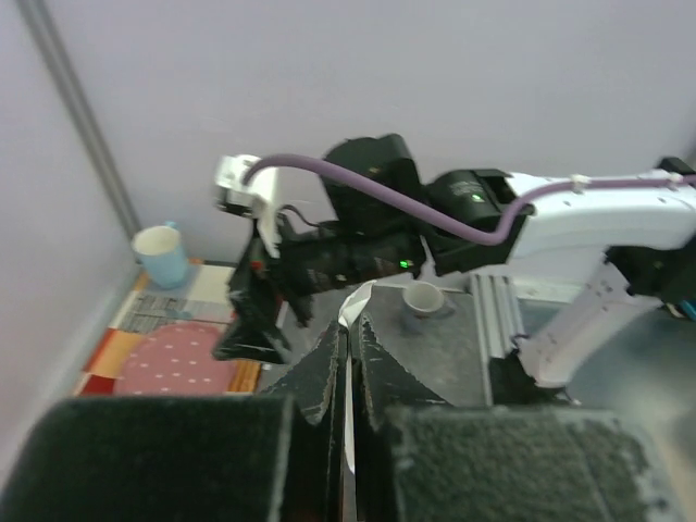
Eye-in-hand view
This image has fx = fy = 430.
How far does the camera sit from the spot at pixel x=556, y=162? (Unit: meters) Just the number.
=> 0.712
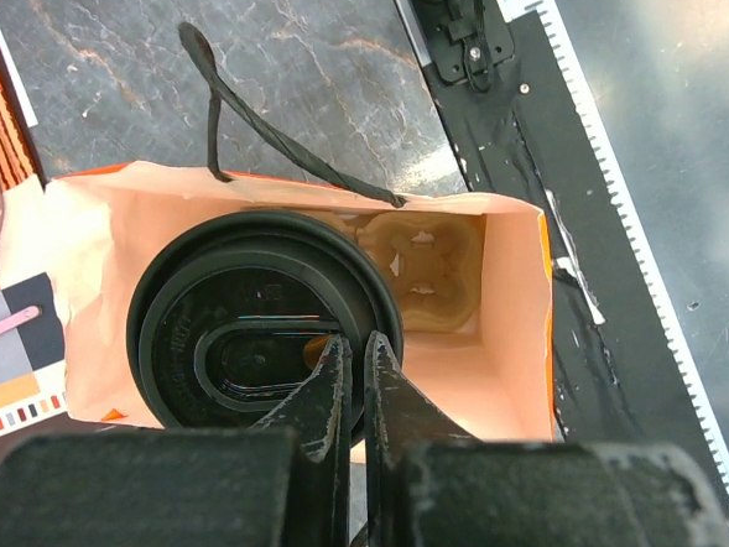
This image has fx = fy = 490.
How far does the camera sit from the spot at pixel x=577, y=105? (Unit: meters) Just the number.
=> 0.436
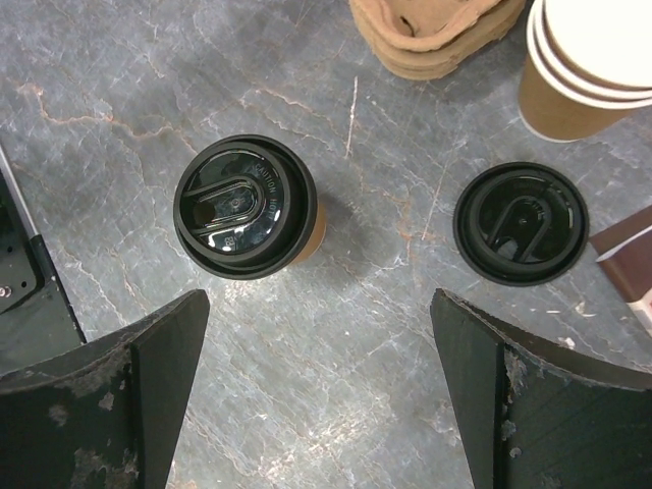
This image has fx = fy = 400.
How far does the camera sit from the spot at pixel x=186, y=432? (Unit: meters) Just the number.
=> 0.335
